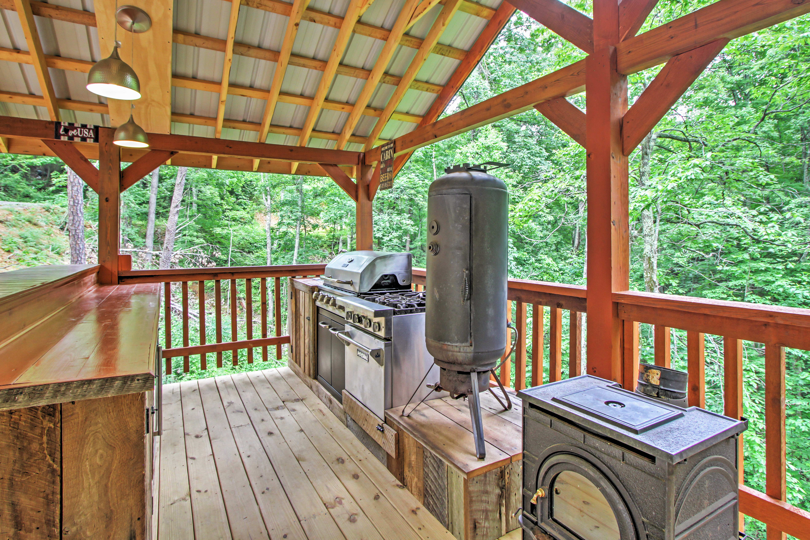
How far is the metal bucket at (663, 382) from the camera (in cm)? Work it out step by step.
Endpoints: (638, 379), (686, 391)
True span: about 21.0 cm
Apparent span = sqrt((686 - 638)^2 + (391 - 379)^2) = 49 px
Focal length: about 410 px
Depth = focal length * true span / apparent span = 410 * 21.0 / 49 = 175.7 cm
